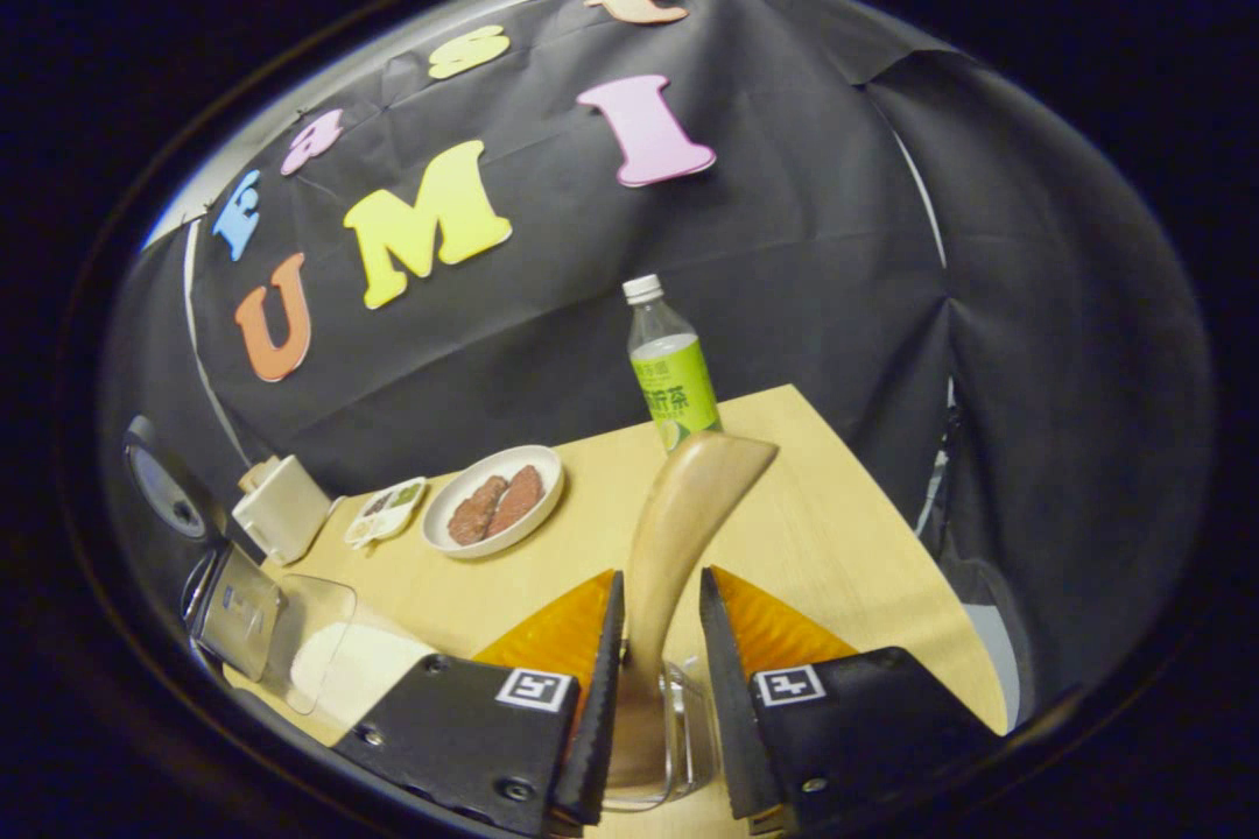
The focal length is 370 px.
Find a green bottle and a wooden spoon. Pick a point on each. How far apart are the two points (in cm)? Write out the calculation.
Green bottle: at (666, 353), depth ≈ 29.6 cm
Wooden spoon: at (717, 464), depth ≈ 10.1 cm
Difference in the image plane ≈ 8.0 cm
Depth difference = 29.6 − 10.1 = 19.5 cm
Distance = √(difference in the image plane² + depth difference²) = √(8.0² + 19.5²) = 21.1 cm
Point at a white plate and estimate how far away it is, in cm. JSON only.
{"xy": [499, 464], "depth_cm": 49.1}
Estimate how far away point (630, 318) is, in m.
0.593
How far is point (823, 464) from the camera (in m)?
0.314
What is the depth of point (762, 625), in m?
0.097
